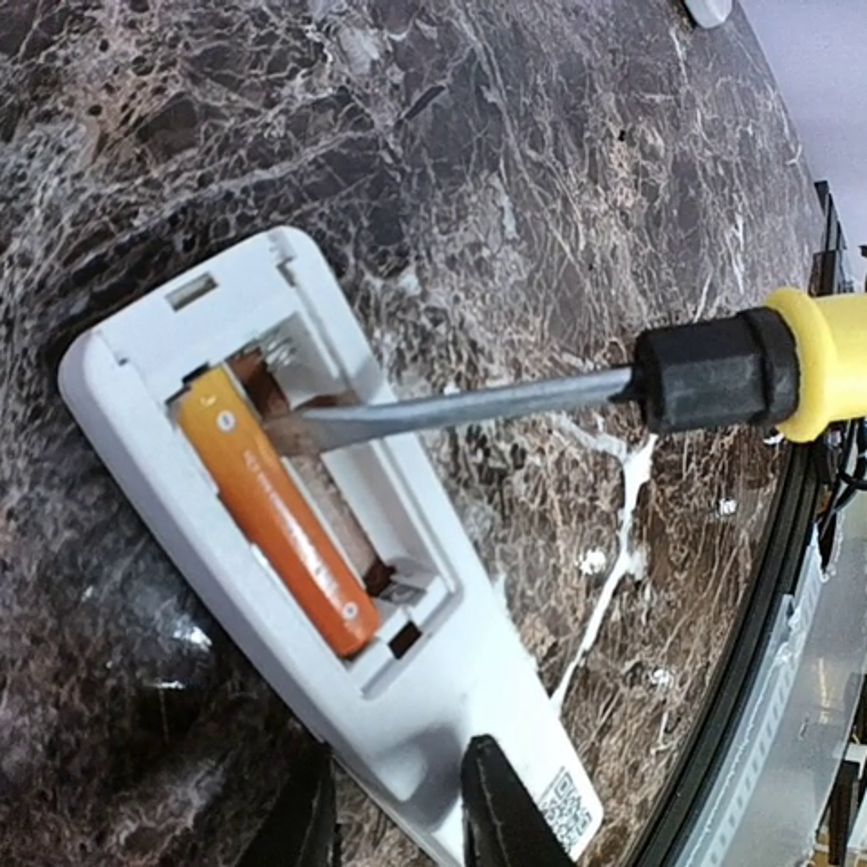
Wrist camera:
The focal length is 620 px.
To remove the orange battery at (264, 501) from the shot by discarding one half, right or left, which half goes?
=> Left
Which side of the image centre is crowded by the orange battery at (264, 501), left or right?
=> Left
